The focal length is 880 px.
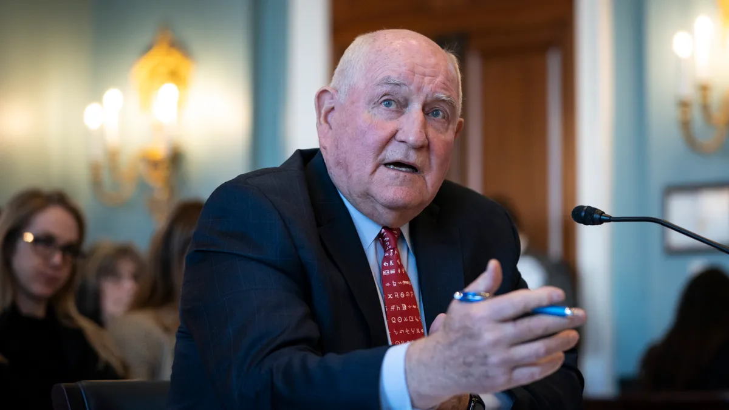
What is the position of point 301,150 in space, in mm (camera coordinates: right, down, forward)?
(-152, -132, 2135)

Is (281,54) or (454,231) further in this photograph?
(281,54)

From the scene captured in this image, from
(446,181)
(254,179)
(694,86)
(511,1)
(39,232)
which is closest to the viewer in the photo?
(254,179)

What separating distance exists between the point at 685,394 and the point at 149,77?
13.5ft

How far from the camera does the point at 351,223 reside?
1.94 metres

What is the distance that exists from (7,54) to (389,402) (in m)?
5.14

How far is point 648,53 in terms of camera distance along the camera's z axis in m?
5.16

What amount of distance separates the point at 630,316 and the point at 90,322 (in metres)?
3.15

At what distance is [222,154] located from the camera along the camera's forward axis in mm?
5777

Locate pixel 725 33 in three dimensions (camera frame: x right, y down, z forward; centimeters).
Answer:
(205, -97, 499)

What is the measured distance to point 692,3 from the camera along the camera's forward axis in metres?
5.10

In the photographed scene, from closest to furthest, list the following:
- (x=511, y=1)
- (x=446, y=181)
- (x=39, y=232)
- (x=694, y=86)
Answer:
(x=446, y=181) → (x=39, y=232) → (x=694, y=86) → (x=511, y=1)

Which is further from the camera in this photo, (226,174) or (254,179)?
(226,174)

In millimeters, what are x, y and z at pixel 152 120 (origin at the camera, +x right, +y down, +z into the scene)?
(-1436, -573, 5977)

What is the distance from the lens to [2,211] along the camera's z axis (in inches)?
133

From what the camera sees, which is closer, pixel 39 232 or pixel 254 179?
pixel 254 179

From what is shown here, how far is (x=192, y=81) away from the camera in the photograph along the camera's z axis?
592 cm

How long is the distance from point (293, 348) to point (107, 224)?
4959mm

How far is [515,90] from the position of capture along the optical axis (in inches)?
237

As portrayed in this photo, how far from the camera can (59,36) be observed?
20.3 feet

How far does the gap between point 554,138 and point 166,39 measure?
8.86 ft

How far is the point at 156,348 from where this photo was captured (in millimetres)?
3393

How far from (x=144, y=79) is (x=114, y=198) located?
851mm
